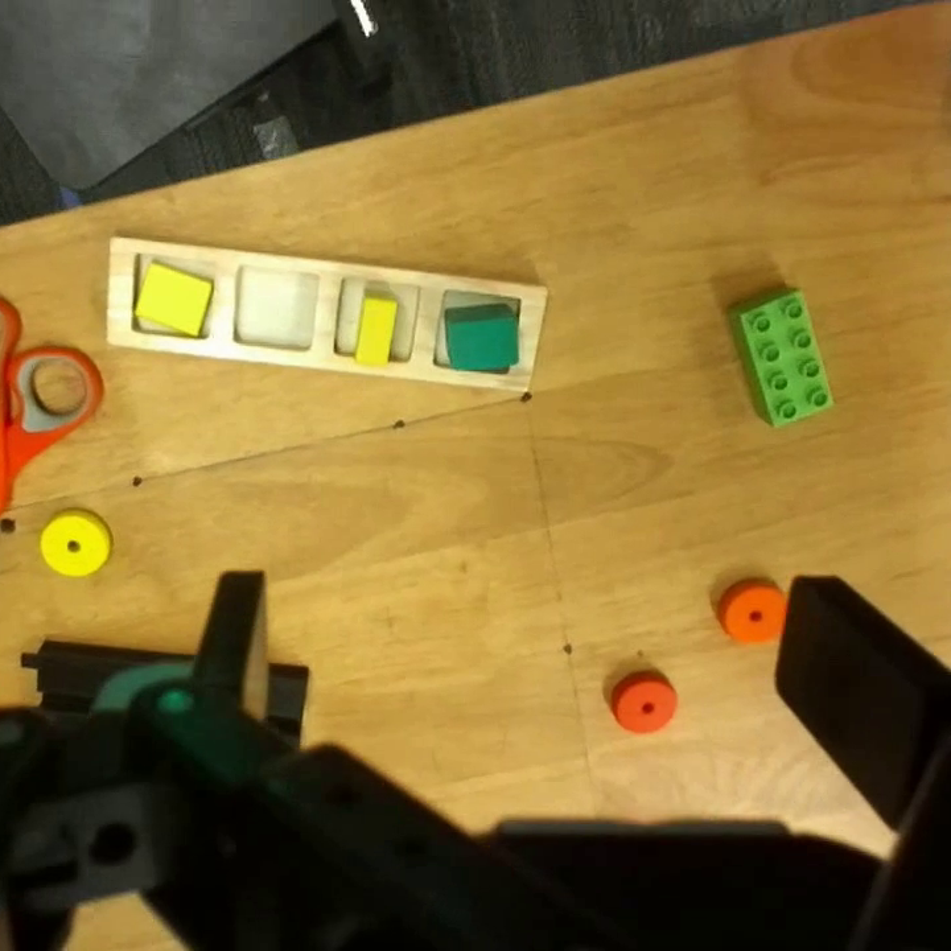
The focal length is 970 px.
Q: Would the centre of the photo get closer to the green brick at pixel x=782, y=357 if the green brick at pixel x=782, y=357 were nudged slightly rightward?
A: No.
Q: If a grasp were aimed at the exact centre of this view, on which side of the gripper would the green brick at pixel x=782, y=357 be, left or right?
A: Right.
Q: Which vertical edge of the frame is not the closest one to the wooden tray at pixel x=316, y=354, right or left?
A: Right.
